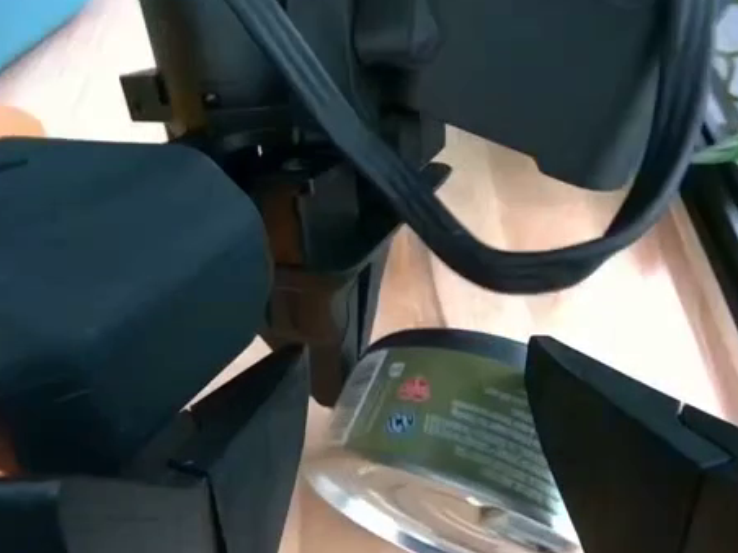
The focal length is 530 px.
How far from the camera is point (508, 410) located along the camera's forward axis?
116 mm

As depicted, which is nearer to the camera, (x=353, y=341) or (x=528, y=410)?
(x=528, y=410)

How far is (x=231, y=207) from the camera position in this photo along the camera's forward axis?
7.4cm

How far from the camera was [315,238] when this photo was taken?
0.11 meters

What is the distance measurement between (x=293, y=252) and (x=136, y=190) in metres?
0.04

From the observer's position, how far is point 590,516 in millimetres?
81

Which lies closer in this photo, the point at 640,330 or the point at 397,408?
the point at 397,408

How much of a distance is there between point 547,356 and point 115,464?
7.0 centimetres

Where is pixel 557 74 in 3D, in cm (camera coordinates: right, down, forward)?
(3.5, -3.7, 9.7)

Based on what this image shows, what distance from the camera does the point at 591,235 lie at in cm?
24.2

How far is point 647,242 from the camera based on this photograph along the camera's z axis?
0.24m

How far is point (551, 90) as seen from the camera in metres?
0.10

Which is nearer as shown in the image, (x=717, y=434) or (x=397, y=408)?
(x=717, y=434)

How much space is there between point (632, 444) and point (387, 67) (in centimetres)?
8.5

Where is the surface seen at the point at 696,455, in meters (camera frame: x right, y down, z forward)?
(0.038, 0.021, 0.060)

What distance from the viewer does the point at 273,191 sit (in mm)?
105

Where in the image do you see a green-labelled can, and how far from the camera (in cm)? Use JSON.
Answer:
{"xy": [453, 437], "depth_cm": 11.6}

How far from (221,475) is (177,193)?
0.04m
